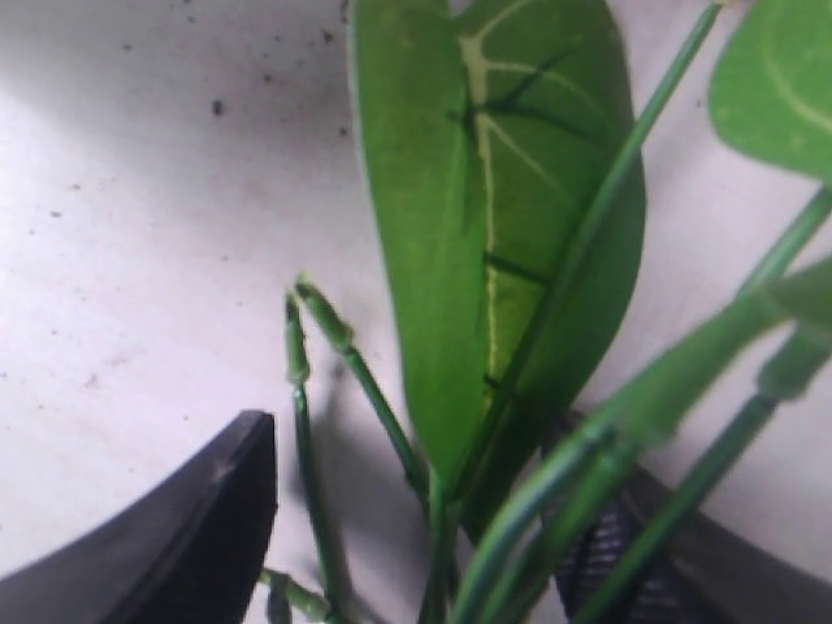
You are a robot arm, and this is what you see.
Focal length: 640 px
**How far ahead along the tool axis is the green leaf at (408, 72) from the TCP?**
0.6 cm.

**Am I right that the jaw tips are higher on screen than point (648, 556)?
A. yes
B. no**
A

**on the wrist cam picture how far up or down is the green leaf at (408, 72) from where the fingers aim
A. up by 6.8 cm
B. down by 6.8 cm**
A

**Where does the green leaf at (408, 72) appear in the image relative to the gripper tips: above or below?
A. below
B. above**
B

